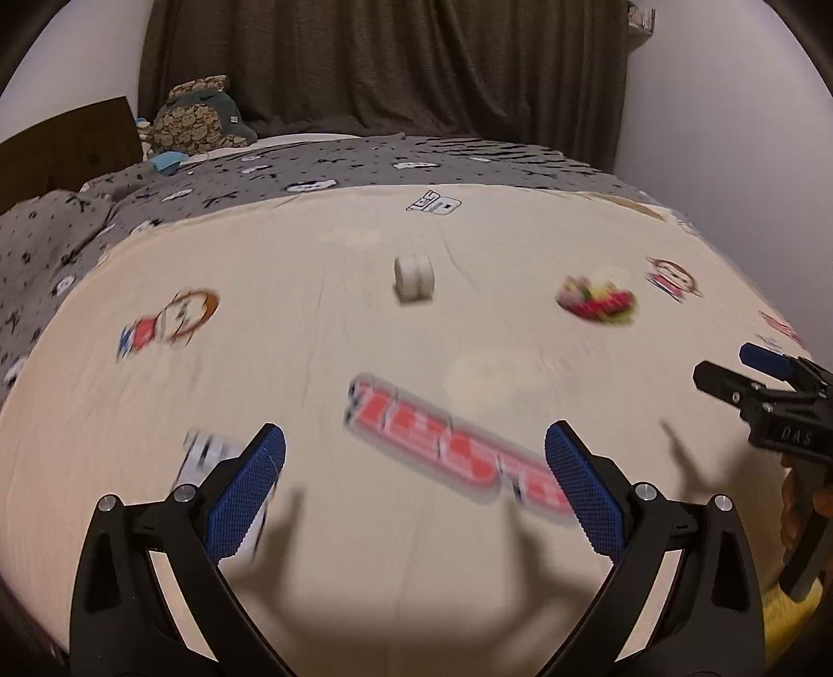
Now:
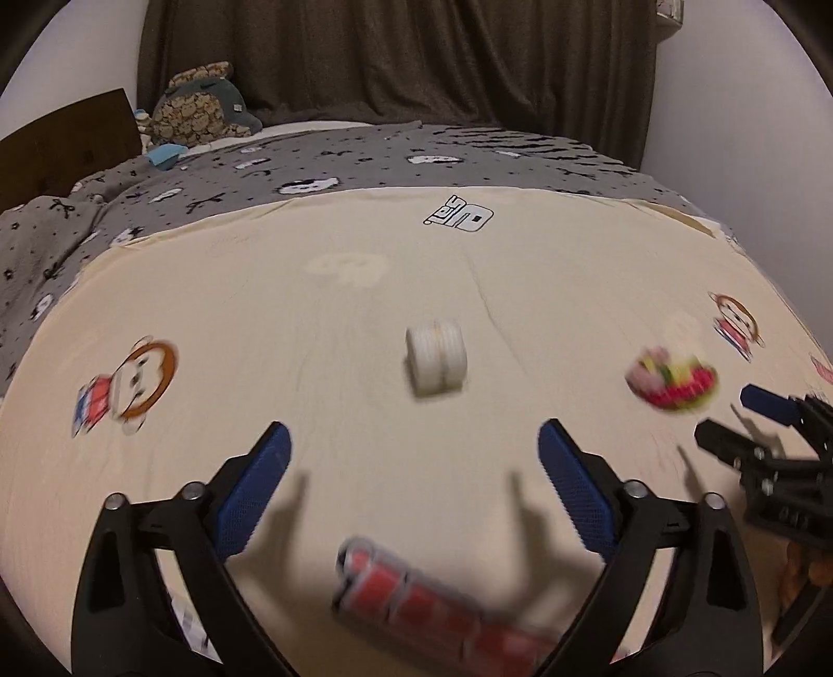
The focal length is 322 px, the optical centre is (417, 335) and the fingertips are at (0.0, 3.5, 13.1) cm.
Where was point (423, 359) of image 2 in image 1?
[406, 275]
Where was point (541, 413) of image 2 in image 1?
[490, 316]
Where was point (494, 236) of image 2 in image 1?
[462, 217]
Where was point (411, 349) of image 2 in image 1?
[398, 271]
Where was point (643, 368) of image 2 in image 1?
[567, 290]
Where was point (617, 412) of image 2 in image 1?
[548, 318]
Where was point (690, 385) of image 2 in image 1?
[608, 301]
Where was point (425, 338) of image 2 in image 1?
[407, 263]
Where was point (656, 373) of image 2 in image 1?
[577, 291]
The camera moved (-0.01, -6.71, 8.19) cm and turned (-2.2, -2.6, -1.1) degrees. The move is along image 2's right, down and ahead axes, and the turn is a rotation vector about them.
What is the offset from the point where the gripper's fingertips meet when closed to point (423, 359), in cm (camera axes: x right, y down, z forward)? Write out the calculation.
Match in image 1: (406, 275)
Lens distortion: small
With the camera's turn undone = (406, 275) rotated by (2.2, 2.6, 1.1) degrees = (422, 262)
Disparity in y = 262 - 359 = -97 px
Pixels from centre = 262 - 335 = -73 px
Depth = (focal length * move down - pixels from centre * move ahead) / disparity = (322 * (-6.71) - (-73) * 8.19) / (-97) = (-2160.62 - (-597.87)) / (-97) = -1562.75 / (-97) = 16.1 cm
Right of the camera = (x - centre x) * depth / focal length = (423 - 417) * 16.1 / 322 = 0.3 cm
Down from the camera = (y - centre y) * depth / focal length = (359 - 335) * 16.1 / 322 = 1.2 cm
Offset = (right, down, depth) - fingertips = (0.3, 1.2, 16.1) - (0.0, 3.5, 13.1) = (0.3, -2.3, 3.0) cm
Between the fingers? no
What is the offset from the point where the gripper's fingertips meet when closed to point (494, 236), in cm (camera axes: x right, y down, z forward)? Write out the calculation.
Match in image 1: (462, 217)
Lens distortion: too large to triangulate
Estimated depth ≈ 30.0 cm
Right of the camera ≈ 7.6 cm
Down from the camera ≈ -9.8 cm
Offset = (right, down, depth) - fingertips = (7.6, -9.8, 30.0) - (0.0, 3.5, 13.1) = (7.6, -13.3, 16.9) cm
Between the fingers? no
